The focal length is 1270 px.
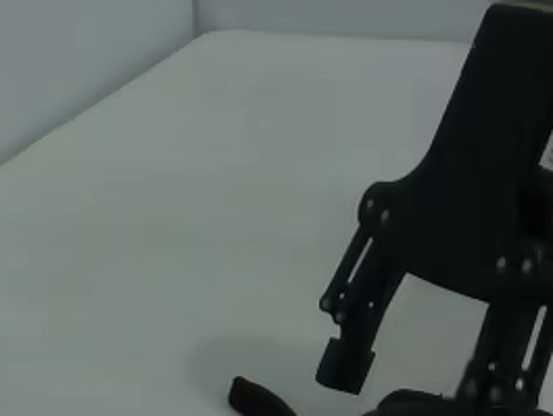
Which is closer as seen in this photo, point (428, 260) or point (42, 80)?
point (428, 260)

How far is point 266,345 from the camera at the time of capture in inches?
22.76

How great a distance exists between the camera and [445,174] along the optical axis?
1.414 ft

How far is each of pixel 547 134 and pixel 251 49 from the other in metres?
0.599

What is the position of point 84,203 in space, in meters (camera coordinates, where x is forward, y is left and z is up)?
(0.732, 0.111, 0.003)

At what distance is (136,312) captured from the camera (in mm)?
609

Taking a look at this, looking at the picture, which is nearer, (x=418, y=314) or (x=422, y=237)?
(x=422, y=237)

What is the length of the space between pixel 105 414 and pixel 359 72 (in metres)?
0.475

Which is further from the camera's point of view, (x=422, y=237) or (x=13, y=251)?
(x=13, y=251)

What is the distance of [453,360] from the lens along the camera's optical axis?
0.565 m

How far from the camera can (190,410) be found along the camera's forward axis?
20.80 inches

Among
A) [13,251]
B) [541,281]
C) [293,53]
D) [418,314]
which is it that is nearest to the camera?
[541,281]

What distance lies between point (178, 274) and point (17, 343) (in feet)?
0.329

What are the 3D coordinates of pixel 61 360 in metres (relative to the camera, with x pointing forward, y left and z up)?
(0.568, 0.097, -0.069)

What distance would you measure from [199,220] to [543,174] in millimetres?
312

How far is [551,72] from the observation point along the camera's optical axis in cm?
41.7

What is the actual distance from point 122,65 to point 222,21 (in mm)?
138

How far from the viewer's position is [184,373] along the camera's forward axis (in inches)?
21.93

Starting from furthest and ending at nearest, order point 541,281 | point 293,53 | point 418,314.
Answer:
point 293,53 → point 418,314 → point 541,281

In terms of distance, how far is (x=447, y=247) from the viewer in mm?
430

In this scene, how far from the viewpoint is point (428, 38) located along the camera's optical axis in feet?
3.263

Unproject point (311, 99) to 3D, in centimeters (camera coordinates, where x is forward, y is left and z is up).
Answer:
(89.2, -2.4, 7.4)

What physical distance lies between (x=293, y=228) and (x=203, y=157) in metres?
0.120
